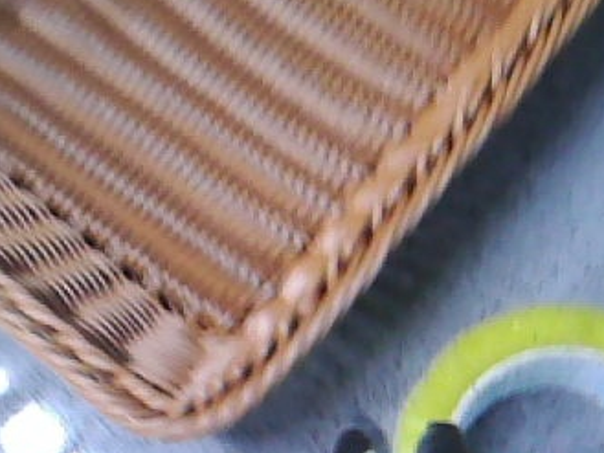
<question>Compute the depth of the surface at [118, 156] in camera coordinates. Use cm. Roughly is fine. Number only.</question>
<answer>37</answer>
<question>How much distance lies between the surface at [413, 424] and the surface at [156, 419], point to point (cm)? Roughly is fine. Number only.</question>
<answer>8</answer>
<question>Where along the depth axis is the surface at [305, 336], counting from the camera (cm)? Roughly is fine. Number only.</question>
<answer>28</answer>
